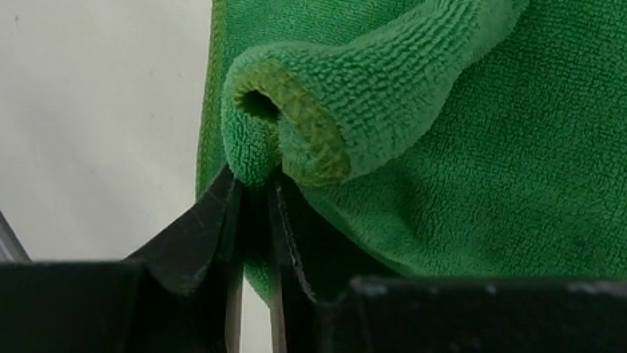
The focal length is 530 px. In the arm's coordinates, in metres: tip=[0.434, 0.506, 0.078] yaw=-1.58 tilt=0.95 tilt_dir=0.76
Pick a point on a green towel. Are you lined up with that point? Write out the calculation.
Green towel: at (447, 52)
Spot straight below the gripper: (367, 130)
Offset right in the image: about 0.050 m
Offset up in the image: about 0.037 m
Image right, in the arm's axes = (cos(yaw), sin(yaw)) = (cos(-1.58), sin(-1.58)) = (-0.009, -1.000)
Image up, in the arm's axes = (-sin(yaw), cos(yaw)) = (1.000, -0.009)
Move = offset right * image right + offset up * image up = 0.050 * (-0.009, -1.000) + 0.037 * (1.000, -0.009) = (0.037, -0.050) m
Target = tip + move = (0.434, 0.506) + (0.037, -0.050) = (0.471, 0.456) m
Length of the move = sqrt(0.037^2 + (-0.050)^2) = 0.062 m
Lined up (within 0.02 m)? 0.062 >= 0.02, so no
